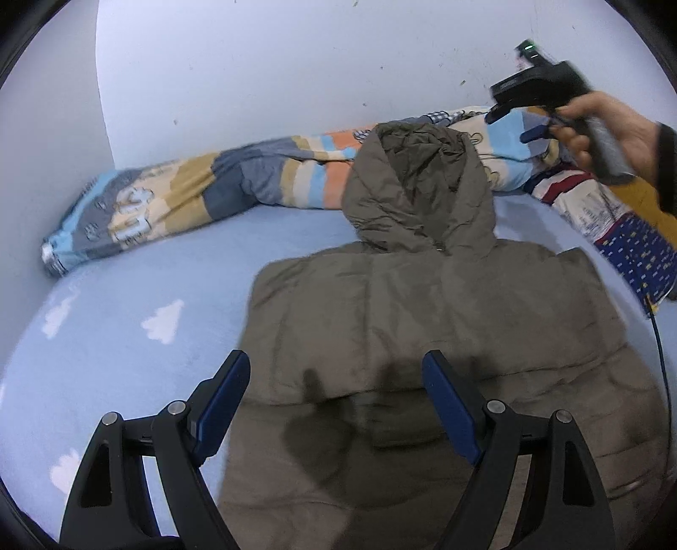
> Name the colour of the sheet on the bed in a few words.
Light blue with white clouds
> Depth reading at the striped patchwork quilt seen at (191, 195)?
0.485 metres
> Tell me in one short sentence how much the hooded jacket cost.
I can't tell the jacket's price from the photo.
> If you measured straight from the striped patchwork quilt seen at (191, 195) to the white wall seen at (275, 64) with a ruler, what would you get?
0.621 metres
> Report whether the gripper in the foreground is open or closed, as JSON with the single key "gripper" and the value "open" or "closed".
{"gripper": "open"}
